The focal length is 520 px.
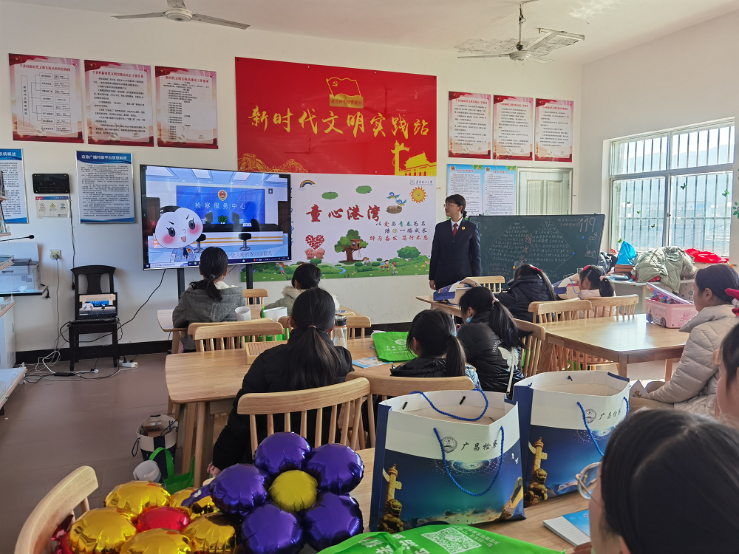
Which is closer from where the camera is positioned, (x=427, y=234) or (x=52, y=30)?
(x=52, y=30)

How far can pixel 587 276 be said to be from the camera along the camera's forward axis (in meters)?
4.04

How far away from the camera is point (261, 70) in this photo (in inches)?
209

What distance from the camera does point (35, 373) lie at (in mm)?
4523

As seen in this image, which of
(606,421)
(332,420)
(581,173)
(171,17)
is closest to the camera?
(606,421)

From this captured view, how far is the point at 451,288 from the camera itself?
423cm

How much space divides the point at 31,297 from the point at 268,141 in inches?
105

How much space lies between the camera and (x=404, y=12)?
4879mm

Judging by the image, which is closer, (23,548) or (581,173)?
(23,548)

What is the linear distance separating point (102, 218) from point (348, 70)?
9.63 feet

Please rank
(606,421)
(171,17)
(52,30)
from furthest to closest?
(52,30), (171,17), (606,421)

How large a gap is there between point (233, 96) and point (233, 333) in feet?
11.3

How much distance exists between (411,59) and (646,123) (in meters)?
2.73

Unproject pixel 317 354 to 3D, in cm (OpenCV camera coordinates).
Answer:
(-17, 25, 169)

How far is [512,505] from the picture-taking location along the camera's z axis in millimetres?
896

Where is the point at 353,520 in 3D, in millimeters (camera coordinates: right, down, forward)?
(-23, 355, 761)

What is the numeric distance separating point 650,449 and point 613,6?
5499mm

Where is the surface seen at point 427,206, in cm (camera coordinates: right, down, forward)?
(68, -82, 609)

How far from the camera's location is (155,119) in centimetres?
497

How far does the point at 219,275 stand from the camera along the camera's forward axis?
10.8 ft

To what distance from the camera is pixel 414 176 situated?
6.00 m

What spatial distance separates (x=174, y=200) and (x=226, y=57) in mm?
1599

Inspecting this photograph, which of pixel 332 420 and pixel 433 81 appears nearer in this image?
pixel 332 420
